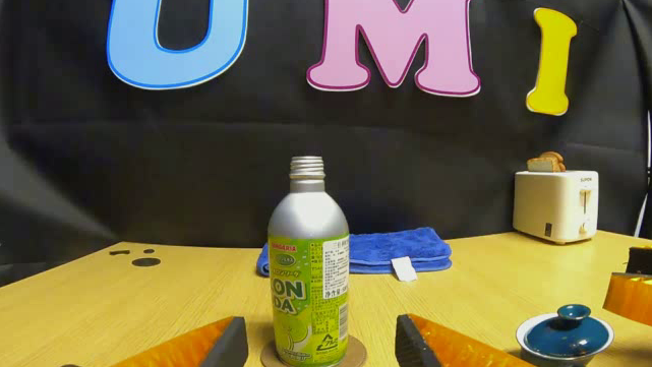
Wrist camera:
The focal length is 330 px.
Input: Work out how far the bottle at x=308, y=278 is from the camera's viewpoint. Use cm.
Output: 22.5cm
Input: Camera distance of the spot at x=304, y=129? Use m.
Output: 0.607m
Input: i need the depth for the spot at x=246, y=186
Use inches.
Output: 24.0in
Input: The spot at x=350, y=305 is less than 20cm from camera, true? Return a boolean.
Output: false
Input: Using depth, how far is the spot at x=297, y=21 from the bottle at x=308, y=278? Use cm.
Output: 55.1cm
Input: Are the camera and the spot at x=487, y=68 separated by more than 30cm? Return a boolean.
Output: true
